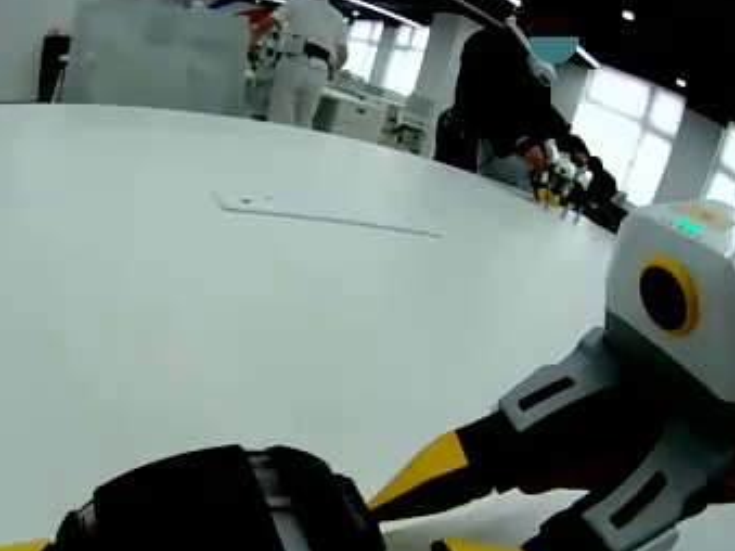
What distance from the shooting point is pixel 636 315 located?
0.458 feet

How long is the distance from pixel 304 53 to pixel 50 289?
2.37 m

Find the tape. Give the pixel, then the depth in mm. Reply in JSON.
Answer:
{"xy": [202, 536], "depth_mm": 77}

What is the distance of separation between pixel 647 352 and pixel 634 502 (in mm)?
51

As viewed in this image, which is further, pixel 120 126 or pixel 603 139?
pixel 603 139

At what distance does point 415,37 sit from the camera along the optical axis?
613.9 cm

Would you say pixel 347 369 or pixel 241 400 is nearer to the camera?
pixel 241 400

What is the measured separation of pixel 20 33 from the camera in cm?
271.6

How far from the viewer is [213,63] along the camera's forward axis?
3.233 feet

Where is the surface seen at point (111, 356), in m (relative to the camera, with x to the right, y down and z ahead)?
(-0.137, 0.042, 0.217)

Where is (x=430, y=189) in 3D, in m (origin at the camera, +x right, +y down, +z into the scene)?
(0.129, -0.171, 0.906)

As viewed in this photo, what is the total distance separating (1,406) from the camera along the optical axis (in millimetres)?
156

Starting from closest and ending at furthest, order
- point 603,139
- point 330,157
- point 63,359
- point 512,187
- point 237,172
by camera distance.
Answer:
point 63,359
point 237,172
point 330,157
point 512,187
point 603,139

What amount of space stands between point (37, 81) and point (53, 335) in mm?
4244

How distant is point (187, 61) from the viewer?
952 millimetres

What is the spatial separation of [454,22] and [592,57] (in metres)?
1.98

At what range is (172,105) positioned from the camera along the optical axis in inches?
37.68

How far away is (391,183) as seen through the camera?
0.84 meters

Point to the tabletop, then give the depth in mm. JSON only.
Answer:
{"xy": [14, 289], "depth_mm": 232}
